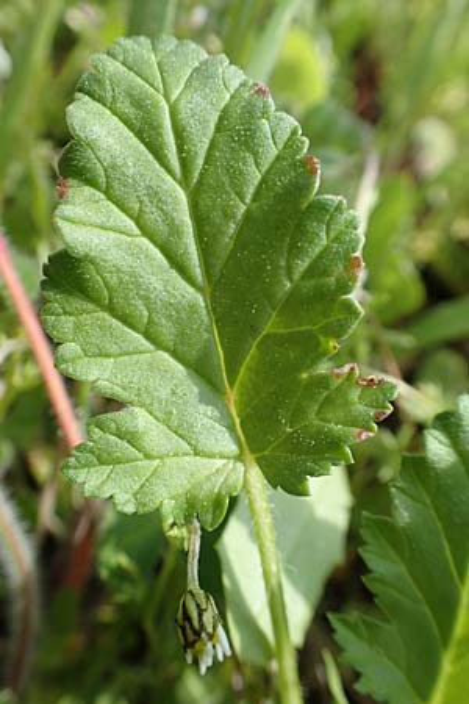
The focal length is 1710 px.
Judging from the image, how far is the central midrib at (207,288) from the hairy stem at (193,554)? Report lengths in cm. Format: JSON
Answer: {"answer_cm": 2.2}
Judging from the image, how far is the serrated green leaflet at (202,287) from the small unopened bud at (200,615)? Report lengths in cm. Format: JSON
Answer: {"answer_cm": 2.7}
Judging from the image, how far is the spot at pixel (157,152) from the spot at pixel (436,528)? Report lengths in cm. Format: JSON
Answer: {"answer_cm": 4.0}
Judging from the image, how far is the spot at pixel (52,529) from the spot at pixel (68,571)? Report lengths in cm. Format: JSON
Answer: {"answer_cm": 0.6}
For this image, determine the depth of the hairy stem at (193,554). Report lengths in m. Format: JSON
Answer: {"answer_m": 0.144}
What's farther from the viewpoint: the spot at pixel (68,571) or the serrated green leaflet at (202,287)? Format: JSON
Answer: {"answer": "spot at pixel (68,571)"}
